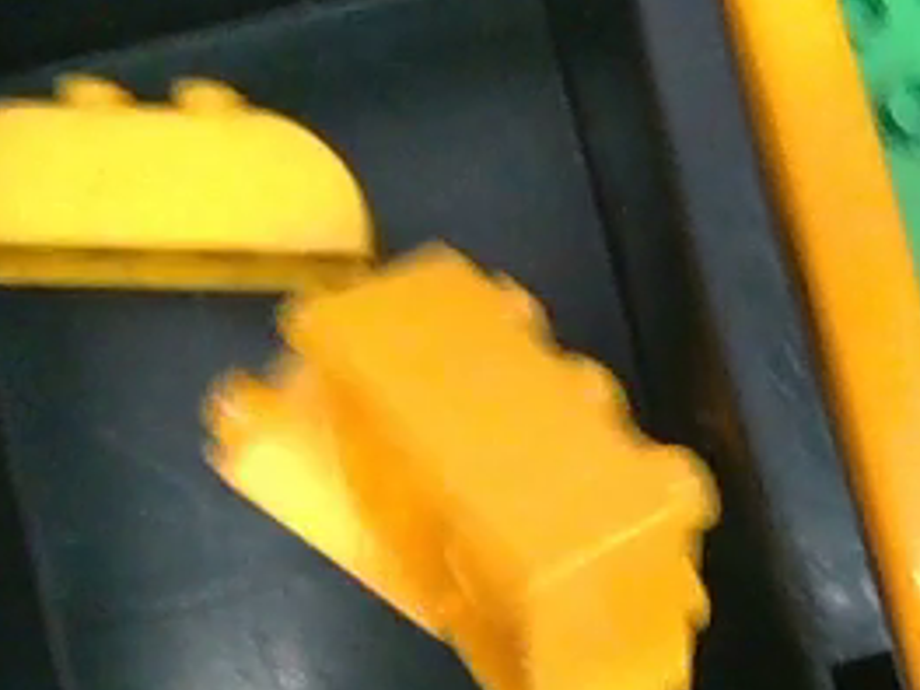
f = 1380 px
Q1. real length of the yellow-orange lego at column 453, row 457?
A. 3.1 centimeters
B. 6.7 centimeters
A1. B. 6.7 centimeters

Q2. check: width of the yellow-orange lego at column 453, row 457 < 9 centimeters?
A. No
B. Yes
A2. B. Yes

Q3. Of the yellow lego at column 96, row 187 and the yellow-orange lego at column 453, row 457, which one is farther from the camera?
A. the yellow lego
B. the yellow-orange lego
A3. A. the yellow lego

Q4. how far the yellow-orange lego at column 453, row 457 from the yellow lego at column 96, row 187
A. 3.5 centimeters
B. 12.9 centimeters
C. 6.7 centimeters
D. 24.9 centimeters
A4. C. 6.7 centimeters

